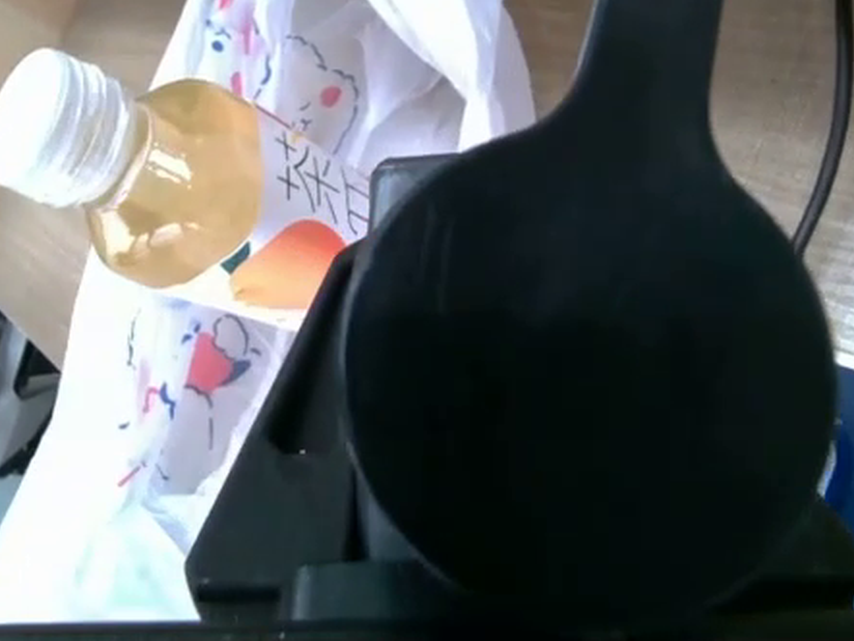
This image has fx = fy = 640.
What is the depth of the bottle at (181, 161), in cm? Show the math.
Real span: about 6.5 cm
Endpoints: (122, 273), (221, 89)
Apparent span = sqrt((221 - 122)^2 + (273 - 89)^2) = 209 px
Distance from the camera = focal length * real span / apparent span = 640 * 6.5 / 209 = 19.9 cm
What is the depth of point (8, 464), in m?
1.43
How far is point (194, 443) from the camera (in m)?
0.34
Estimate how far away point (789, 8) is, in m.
0.24
